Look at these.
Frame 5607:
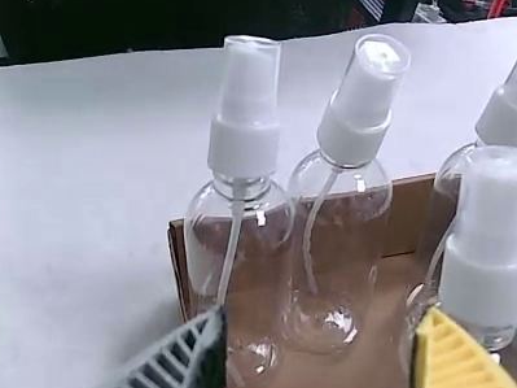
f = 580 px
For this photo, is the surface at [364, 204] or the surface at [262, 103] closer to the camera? Measured from the camera, the closer of the surface at [364, 204] and the surface at [262, 103] is the surface at [262, 103].
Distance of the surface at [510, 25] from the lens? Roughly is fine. The camera sees the surface at [510, 25] at a depth of 55 centimeters.
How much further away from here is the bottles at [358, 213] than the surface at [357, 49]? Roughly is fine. Seen from the camera, the bottles at [358, 213] lie further off than the surface at [357, 49] by about 4 centimeters.
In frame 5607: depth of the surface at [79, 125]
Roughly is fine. The surface at [79, 125] has a depth from the camera of 42 centimeters.
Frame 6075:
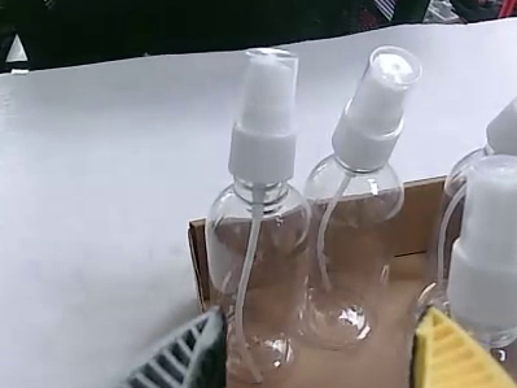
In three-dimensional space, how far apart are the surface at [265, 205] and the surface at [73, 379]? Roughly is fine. The surface at [265, 205] and the surface at [73, 379] are 14 centimeters apart.
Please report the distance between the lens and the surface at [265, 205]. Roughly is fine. The distance from the camera to the surface at [265, 205] comes out to 21 centimeters.
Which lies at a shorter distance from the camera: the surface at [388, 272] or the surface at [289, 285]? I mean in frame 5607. In the depth comparison of the surface at [388, 272] and the surface at [289, 285], the closer one is the surface at [289, 285].
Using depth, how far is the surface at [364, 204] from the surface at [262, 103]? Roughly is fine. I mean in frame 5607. The real-world distance between the surface at [364, 204] and the surface at [262, 103] is approximately 7 centimeters.
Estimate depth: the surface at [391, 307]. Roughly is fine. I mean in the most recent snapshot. The camera depth at the surface at [391, 307] is 31 centimeters.
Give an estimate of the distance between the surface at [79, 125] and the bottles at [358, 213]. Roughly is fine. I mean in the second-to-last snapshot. The straight-line distance between the surface at [79, 125] and the bottles at [358, 213] is 26 centimeters.
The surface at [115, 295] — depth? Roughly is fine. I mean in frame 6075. As far as I can tell, the surface at [115, 295] is 32 centimeters from the camera.
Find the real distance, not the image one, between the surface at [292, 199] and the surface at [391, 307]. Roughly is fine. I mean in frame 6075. The distance separating the surface at [292, 199] and the surface at [391, 307] is roughly 13 centimeters.
